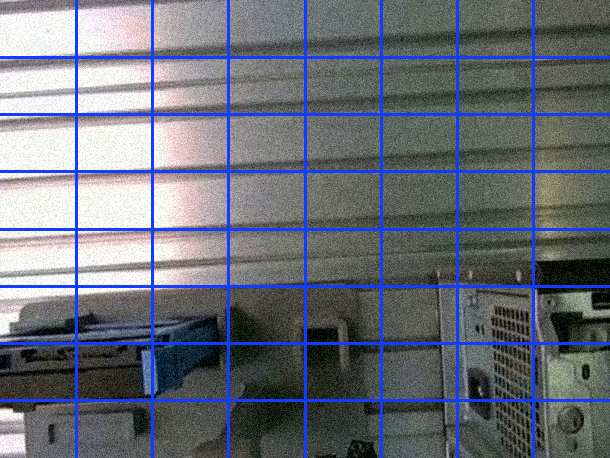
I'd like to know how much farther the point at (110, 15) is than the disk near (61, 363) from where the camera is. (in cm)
16.9
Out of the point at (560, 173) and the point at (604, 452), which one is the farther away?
point at (560, 173)
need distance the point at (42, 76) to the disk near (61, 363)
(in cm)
24.0
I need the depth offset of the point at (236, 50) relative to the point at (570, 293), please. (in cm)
17.8
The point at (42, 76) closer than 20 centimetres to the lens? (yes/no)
No.
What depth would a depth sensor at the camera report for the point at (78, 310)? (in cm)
36.7
